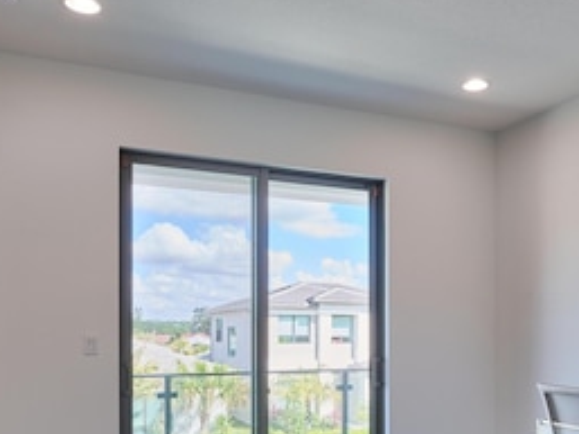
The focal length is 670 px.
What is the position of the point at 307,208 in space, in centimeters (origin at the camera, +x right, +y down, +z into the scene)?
(14, -4, 464)

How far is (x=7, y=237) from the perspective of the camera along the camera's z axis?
391 cm

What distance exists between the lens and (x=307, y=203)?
4.65 metres

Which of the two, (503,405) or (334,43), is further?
(503,405)

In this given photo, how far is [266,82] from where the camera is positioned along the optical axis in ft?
14.0

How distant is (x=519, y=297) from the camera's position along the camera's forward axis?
4535 millimetres

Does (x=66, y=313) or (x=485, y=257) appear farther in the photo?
(x=485, y=257)

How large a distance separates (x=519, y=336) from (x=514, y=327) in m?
0.08

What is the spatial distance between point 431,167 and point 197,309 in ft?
6.22

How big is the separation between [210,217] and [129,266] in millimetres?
585

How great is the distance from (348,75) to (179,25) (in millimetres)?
1006

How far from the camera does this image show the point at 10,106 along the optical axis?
403cm

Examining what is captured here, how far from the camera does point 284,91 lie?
4396 mm

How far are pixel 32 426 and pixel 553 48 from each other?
3.43 meters

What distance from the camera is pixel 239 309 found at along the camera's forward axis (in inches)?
172

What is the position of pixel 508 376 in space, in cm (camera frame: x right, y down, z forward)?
(158, 115, 458)

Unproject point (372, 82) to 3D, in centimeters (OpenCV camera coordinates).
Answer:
(52, -78, 417)

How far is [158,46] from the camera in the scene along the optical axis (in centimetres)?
385

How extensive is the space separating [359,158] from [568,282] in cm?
161

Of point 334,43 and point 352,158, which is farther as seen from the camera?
point 352,158

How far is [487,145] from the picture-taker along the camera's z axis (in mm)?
4985
